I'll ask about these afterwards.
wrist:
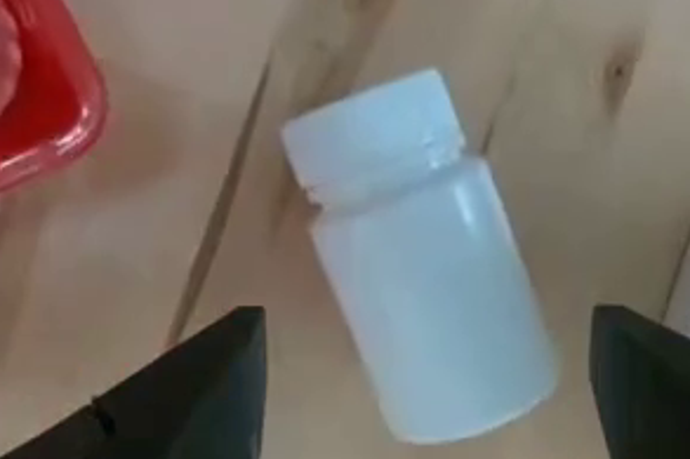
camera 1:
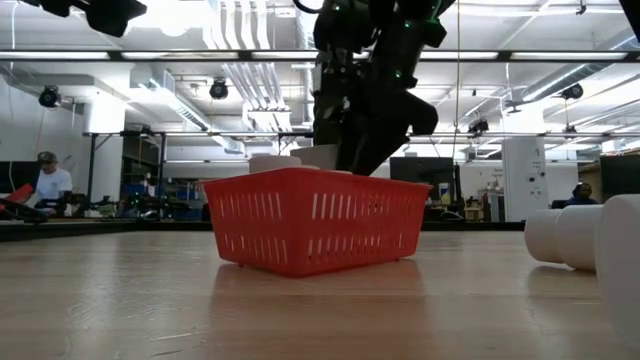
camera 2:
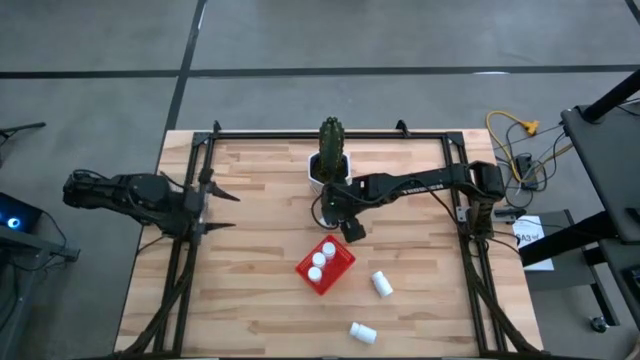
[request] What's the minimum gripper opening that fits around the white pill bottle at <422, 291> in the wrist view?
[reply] 3.7 centimeters
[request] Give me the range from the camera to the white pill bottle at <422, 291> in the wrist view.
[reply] 14.7 centimeters
